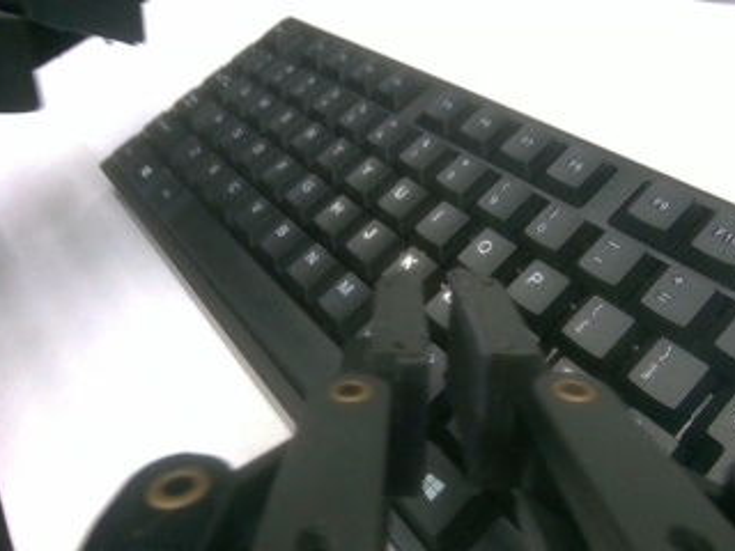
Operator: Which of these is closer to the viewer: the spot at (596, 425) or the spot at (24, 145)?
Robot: The spot at (596, 425).
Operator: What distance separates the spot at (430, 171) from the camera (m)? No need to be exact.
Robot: 0.17 m.
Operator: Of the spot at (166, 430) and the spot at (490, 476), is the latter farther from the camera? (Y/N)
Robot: N.
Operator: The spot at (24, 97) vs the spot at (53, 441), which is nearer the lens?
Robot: The spot at (24, 97).
